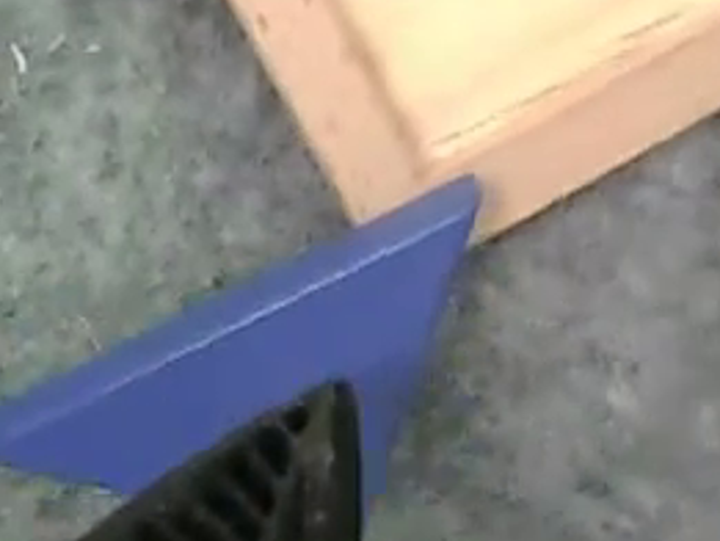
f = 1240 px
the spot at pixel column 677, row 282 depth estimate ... 7 inches
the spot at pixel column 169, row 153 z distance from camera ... 6 inches
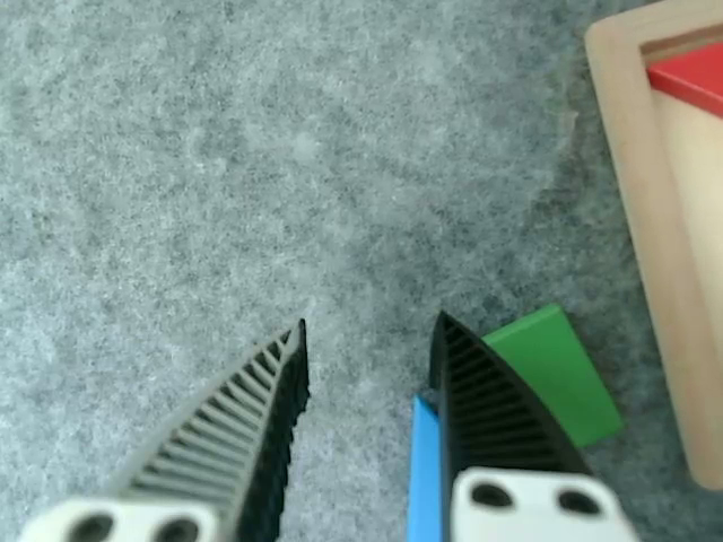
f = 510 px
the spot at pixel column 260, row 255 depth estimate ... 6 inches
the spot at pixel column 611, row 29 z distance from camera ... 5 inches
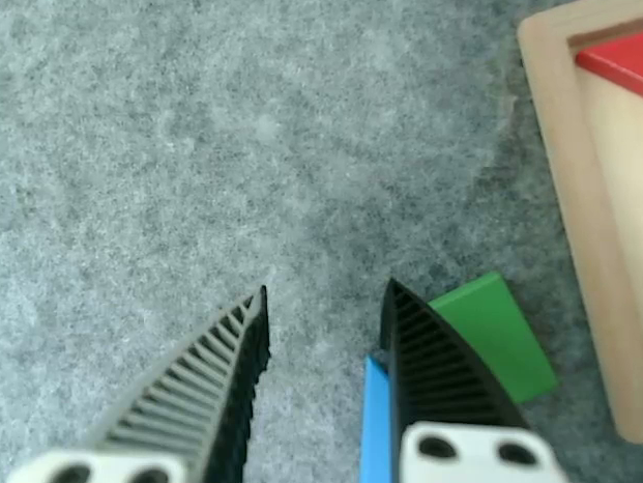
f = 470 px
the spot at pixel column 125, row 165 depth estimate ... 6 inches
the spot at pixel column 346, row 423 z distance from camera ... 6 inches
